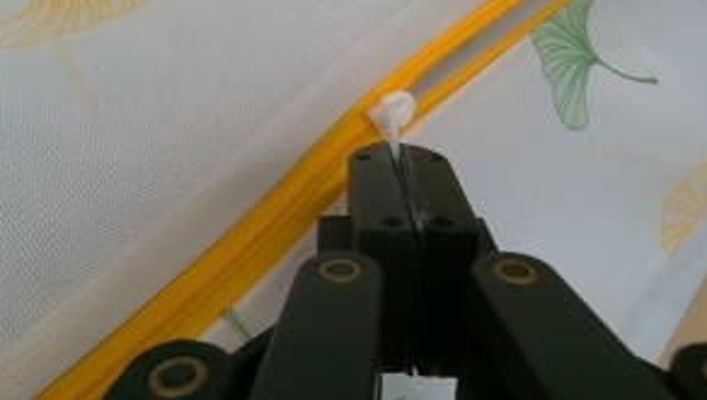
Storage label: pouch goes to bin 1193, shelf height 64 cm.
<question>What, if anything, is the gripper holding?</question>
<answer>The gripper is holding a small white zipper pull.</answer>
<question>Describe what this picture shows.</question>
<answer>A black robotic gripper pinches a white pull on a partly open yellow zipper, set in white fabric printed with yellow and green leaves.</answer>
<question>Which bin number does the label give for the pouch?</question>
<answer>The label gives bin 1193 for the pouch.</answer>
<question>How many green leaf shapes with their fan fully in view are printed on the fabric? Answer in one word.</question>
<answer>One</answer>
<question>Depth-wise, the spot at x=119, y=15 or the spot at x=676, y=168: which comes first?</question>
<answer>The closer one is the spot at x=119, y=15.</answer>
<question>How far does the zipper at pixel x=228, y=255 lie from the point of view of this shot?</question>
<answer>114 mm, roughly.</answer>
